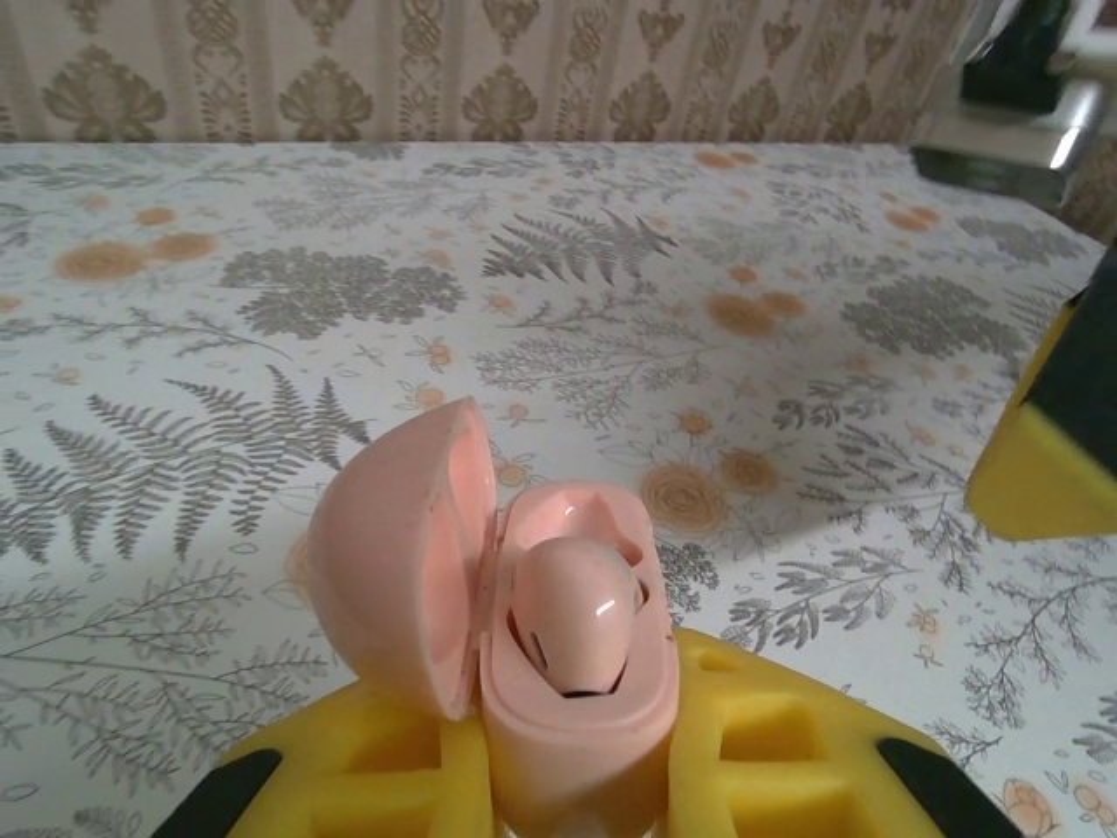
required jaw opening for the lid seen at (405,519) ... 20 mm
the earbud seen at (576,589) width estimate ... 12 mm
